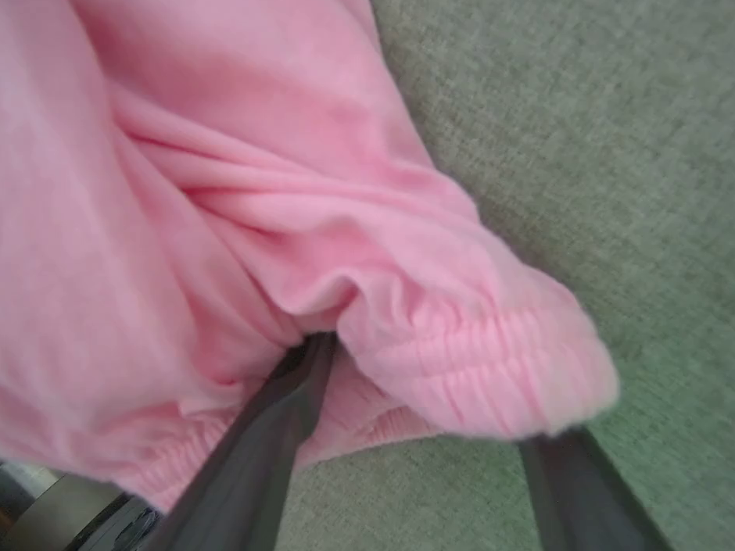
Prompt: How far into the scene is the surface at (721, 327), counting from the camera?
1) 2.7 cm
2) 4.4 cm
3) 7.1 cm
Response: 3

Prompt: Check: the surface at (130, 179) nearer than 16 cm to camera?
1) No
2) Yes
Response: 2

Prompt: What is the distance between the camera and the surface at (593, 302)?
1) 7.8 cm
2) 0.9 cm
3) 1.9 cm
4) 3.8 cm
Response: 1

